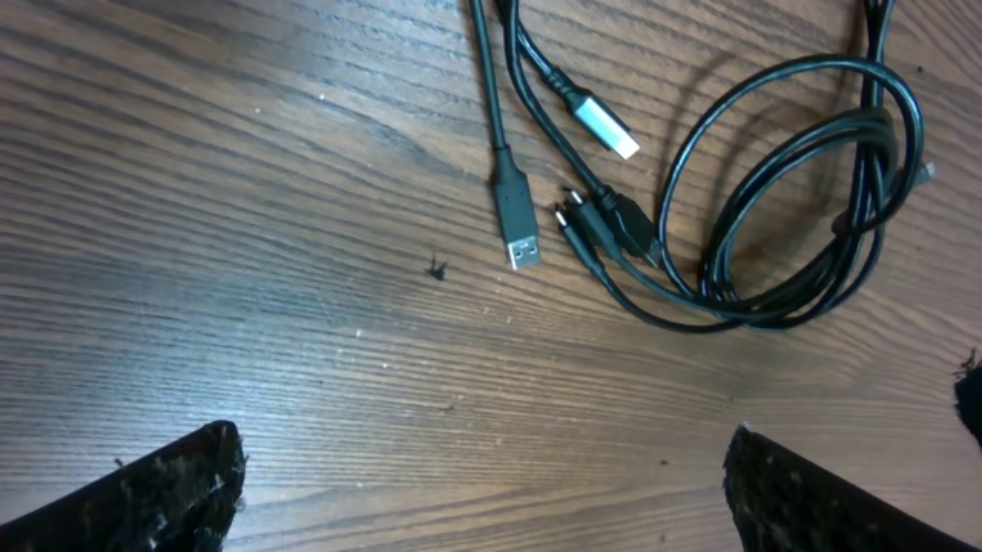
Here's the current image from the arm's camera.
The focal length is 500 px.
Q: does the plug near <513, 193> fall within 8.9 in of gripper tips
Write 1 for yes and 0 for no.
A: 1
